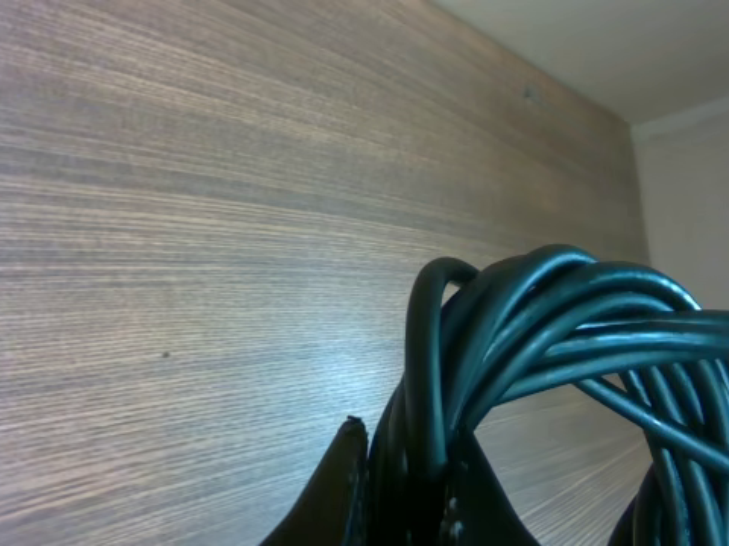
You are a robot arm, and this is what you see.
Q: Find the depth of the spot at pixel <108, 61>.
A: around 10.9 inches
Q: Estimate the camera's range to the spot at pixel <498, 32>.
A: around 21.4 inches
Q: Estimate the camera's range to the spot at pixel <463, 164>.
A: around 18.8 inches
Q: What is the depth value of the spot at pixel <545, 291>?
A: around 4.0 inches
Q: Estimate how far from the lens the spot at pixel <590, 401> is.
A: around 22.7 inches
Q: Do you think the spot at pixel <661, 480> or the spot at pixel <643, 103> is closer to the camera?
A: the spot at pixel <661, 480>
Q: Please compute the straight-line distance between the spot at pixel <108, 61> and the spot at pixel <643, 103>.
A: around 29.7 inches
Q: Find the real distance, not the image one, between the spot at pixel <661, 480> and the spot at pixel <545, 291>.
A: around 2.4 inches
